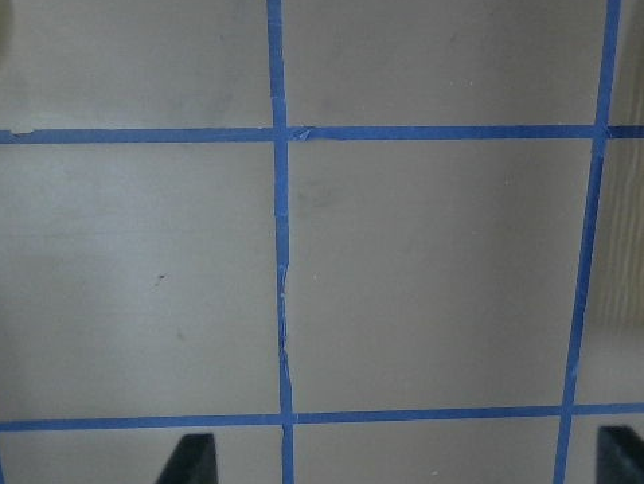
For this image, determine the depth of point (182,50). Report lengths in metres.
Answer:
Roughly 0.435 m.
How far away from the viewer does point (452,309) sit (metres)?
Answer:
Roughly 0.500 m.
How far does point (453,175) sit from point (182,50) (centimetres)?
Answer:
Roughly 21.5 cm.
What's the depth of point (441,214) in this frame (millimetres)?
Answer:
Roughly 474 mm.
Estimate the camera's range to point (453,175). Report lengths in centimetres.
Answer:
Roughly 46.4 cm.
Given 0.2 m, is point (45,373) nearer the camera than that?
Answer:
No.
